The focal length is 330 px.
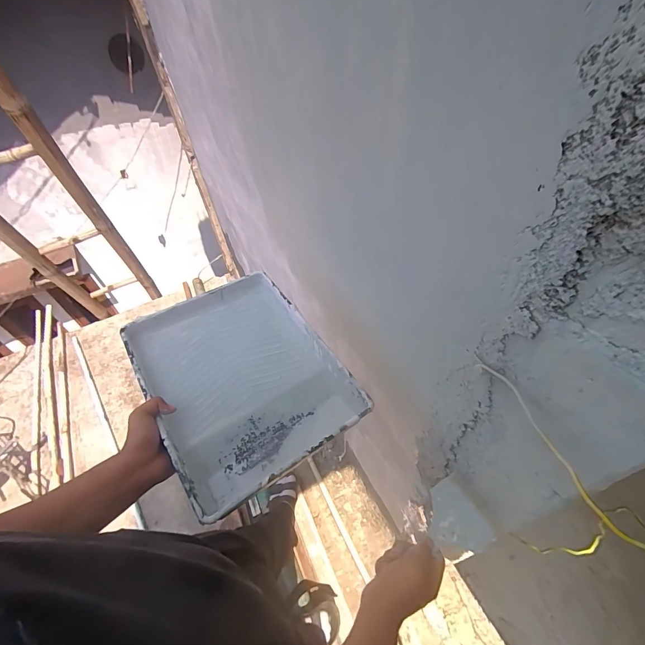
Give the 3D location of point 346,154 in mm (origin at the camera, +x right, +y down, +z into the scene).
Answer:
(66, -468, 920)

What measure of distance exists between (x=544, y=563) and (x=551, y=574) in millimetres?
37

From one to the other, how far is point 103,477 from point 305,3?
0.802 meters

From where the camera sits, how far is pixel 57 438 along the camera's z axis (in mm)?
1654

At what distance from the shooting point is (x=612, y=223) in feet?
0.709

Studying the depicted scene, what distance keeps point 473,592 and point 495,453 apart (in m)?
1.110

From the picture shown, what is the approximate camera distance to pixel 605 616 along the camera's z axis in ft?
3.656

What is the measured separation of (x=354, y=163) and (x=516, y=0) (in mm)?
582

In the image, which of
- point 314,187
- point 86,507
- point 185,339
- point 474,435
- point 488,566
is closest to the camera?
point 86,507

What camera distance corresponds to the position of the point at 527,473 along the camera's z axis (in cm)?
40.6

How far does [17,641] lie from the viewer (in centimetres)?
18.0

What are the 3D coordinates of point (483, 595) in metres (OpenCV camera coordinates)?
(0.564, 0.954, 1.176)

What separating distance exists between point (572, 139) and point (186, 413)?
21.89 inches

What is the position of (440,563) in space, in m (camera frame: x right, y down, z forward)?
(0.169, 0.347, 0.482)

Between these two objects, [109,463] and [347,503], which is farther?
[347,503]

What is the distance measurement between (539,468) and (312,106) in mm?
818

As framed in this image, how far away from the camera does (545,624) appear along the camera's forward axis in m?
1.108

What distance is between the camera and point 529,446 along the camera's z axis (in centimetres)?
37.9

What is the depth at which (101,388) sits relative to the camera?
1.842m

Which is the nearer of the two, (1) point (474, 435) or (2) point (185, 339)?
(1) point (474, 435)

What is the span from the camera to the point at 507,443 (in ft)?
1.357

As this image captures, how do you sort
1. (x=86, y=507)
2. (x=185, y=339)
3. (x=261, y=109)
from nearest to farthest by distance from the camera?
1. (x=86, y=507)
2. (x=185, y=339)
3. (x=261, y=109)

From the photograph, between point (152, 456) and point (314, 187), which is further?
point (314, 187)
